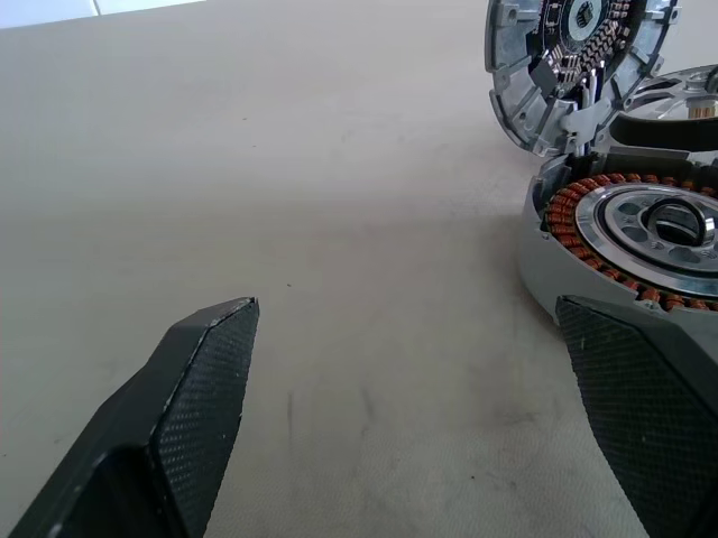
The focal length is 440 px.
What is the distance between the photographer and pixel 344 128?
19.8 centimetres

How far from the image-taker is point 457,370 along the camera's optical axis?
10.9cm

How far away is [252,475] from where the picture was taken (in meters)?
0.08

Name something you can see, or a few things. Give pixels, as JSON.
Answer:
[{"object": "rotor", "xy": [680, 107]}]

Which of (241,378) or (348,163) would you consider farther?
(348,163)

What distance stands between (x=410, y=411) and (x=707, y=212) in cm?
9.7

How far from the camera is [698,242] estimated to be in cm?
11.4

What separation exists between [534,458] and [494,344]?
0.103 ft

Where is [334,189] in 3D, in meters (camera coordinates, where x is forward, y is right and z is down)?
(0.165, -0.009, -0.031)

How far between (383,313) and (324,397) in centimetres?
3.0

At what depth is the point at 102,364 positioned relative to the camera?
107 millimetres

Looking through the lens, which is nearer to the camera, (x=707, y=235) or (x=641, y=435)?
(x=641, y=435)

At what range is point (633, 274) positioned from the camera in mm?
106

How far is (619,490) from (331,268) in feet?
0.29

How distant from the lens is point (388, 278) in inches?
5.18

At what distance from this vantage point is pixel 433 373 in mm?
108

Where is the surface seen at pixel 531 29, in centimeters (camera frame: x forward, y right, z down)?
(10.7, 4.2, -6.0)

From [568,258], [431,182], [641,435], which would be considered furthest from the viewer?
[431,182]
